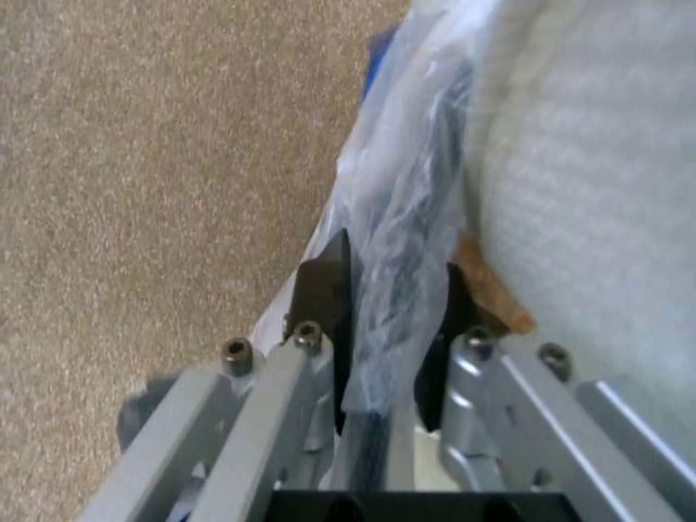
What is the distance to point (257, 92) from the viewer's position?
309 millimetres

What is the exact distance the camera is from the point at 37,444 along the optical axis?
29.2cm

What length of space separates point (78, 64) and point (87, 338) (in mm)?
167

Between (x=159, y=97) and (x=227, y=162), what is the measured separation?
66mm

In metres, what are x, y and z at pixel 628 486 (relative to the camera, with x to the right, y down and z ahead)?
(0.045, 0.027, 0.056)

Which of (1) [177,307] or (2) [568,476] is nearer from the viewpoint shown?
(2) [568,476]

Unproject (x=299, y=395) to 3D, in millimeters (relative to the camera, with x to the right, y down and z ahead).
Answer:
(-10, 22, 78)

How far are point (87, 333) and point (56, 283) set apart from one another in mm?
39

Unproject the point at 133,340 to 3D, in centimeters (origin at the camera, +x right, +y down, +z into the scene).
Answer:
(-18.8, 5.2, 30.9)

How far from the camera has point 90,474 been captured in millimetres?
303

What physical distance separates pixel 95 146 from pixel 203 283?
0.117m

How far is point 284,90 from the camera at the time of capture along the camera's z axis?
1.037ft

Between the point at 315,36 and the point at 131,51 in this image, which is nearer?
the point at 131,51

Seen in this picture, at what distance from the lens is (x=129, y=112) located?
0.936 feet

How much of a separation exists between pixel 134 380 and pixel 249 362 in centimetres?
28.3

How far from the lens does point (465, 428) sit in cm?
9.2

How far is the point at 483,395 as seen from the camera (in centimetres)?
8.8

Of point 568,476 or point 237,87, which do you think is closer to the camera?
point 568,476

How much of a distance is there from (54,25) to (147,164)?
9.8 centimetres

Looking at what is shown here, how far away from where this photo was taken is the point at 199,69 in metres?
0.297

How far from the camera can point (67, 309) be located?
0.967ft
